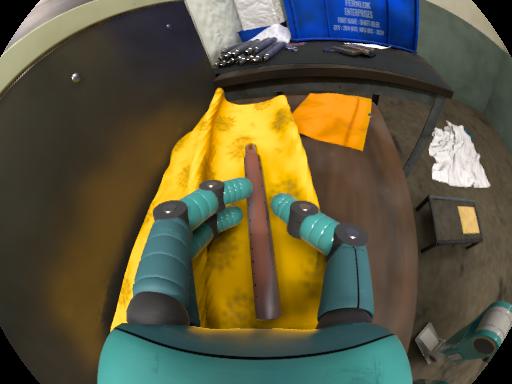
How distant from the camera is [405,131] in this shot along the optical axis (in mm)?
812

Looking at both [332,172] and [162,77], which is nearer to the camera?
[332,172]

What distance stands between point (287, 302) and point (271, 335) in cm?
8.2

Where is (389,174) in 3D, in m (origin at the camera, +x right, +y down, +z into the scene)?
(0.123, -0.016, 0.127)

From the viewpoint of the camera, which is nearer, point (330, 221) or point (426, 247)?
point (330, 221)

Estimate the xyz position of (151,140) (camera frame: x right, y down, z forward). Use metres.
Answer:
(-0.128, -0.063, 0.181)

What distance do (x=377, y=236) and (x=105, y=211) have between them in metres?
0.244

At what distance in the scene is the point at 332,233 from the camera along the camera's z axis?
8.3cm

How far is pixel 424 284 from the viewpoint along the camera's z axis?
1.296 ft

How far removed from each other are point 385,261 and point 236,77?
31.6cm

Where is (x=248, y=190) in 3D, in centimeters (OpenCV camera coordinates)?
(-0.5, -0.1, 11.4)

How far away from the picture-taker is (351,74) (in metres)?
0.200

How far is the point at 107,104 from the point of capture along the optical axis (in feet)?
0.373

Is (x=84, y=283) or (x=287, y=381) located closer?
(x=287, y=381)

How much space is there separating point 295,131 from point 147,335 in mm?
178

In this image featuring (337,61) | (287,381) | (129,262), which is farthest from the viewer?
(337,61)

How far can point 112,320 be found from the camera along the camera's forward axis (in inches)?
4.44

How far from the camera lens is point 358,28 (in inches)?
10.03

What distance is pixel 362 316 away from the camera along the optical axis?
3.9 cm

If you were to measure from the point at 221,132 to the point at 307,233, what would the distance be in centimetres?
17.1

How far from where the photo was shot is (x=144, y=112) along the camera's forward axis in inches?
6.38

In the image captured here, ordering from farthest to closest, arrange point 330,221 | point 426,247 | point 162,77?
point 426,247 > point 162,77 > point 330,221

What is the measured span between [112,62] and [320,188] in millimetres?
246
